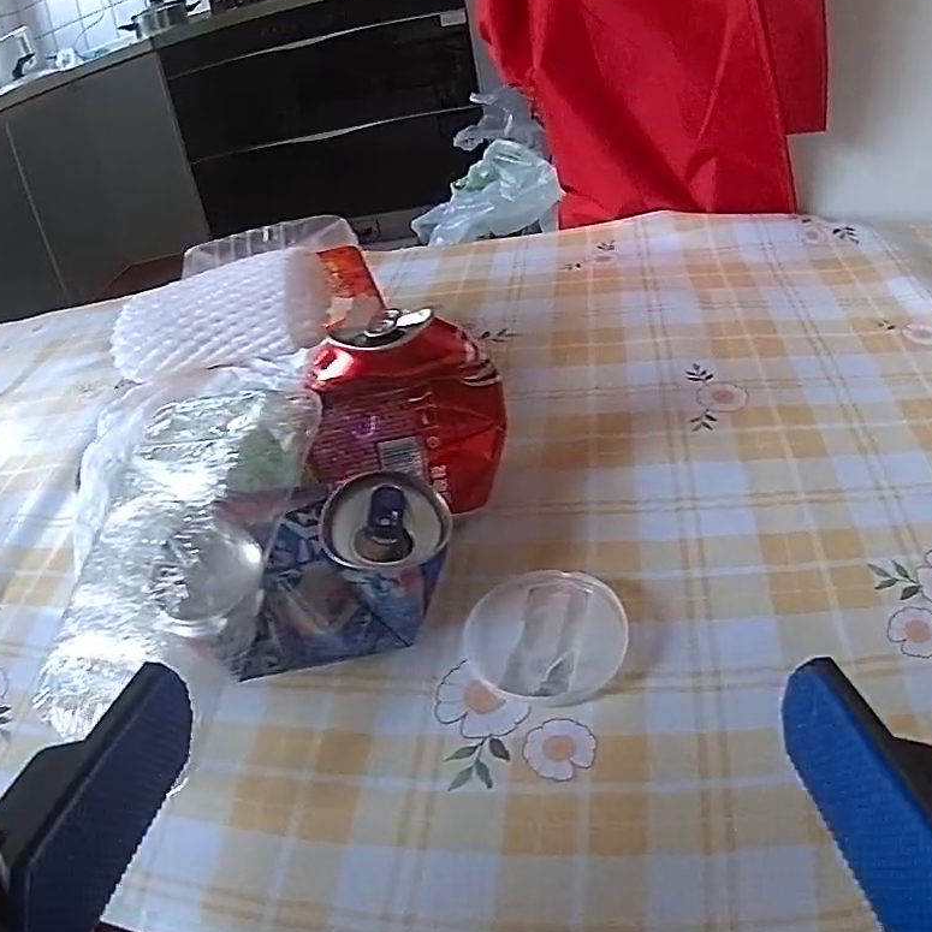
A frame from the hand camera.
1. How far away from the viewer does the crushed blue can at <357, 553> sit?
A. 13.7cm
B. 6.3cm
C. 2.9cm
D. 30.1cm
D.
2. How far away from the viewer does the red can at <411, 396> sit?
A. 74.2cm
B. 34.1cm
B.
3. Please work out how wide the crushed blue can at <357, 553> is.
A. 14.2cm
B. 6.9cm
B.
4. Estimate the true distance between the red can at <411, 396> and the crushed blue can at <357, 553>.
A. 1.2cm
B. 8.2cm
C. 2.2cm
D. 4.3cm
B.
